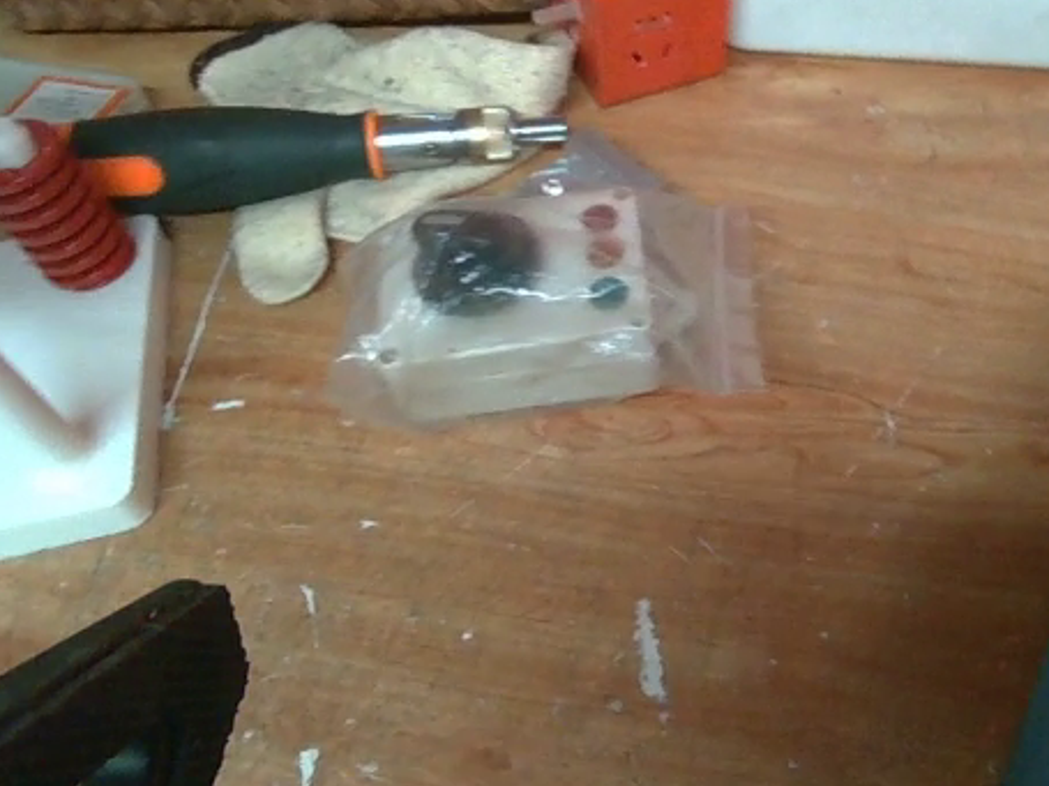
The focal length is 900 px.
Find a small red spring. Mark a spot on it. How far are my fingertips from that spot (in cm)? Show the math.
Where the fingertips would meet: at (660, 620), depth ~ 9.6 cm
Small red spring: at (47, 201), depth ~ 27.0 cm
Ahead = object depth - fingertip depth = 27.0 - 9.6 = 17.4 cm
Right of the fingertips ~ -18.5 cm
Down from the fingertips ~ -6.6 cm
Distance = sqrt(ahead**2 + right**2 + down**2) = sqrt(17.4**2 + (-18.5)**2 + (-6.6)**2) = 26.2 cm
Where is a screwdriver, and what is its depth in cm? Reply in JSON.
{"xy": [169, 160], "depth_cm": 31.2}
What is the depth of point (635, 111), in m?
0.380
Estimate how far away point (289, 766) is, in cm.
22.3
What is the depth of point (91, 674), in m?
0.073
